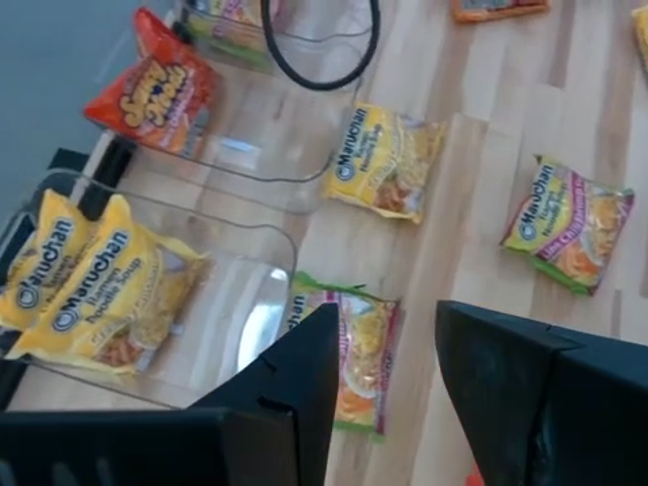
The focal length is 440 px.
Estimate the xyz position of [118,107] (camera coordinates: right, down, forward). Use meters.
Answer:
(-0.205, -0.135, 0.445)

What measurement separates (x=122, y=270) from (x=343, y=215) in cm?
23.7

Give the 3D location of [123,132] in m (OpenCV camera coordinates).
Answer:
(-0.203, -0.112, 0.454)

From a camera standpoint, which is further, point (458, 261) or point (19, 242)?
point (458, 261)

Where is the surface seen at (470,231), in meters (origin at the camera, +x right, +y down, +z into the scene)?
(0.170, -0.013, 0.498)

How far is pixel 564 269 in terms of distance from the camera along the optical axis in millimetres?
450

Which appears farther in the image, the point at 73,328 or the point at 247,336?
the point at 247,336

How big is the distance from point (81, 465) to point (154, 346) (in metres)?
0.428

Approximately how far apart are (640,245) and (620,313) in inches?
3.60

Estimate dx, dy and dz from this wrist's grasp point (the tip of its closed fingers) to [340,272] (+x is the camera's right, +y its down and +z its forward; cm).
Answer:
(0.3, 1.2, 37.6)

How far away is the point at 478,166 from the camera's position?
1.726 ft

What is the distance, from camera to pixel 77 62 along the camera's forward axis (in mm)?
1587

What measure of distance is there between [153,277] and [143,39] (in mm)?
250

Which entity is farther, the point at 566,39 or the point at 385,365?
the point at 566,39

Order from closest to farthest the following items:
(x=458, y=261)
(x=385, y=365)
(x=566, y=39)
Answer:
1. (x=385, y=365)
2. (x=458, y=261)
3. (x=566, y=39)

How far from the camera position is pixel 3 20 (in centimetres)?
164.5

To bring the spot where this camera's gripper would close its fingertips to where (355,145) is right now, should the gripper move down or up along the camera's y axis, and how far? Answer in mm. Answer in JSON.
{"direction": "up", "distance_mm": 130}

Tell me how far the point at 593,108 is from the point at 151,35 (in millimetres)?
541

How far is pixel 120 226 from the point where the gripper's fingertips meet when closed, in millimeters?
342

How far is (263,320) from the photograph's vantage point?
467mm

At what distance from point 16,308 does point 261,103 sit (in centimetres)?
34.3

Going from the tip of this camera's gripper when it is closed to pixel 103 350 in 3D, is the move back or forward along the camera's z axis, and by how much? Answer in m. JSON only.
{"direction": "forward", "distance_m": 0.290}

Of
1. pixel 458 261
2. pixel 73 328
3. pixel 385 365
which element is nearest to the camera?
pixel 73 328

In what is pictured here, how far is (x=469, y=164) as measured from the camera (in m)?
0.528

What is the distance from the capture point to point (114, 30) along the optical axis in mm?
1633

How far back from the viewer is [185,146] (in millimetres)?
503

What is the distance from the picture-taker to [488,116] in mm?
549
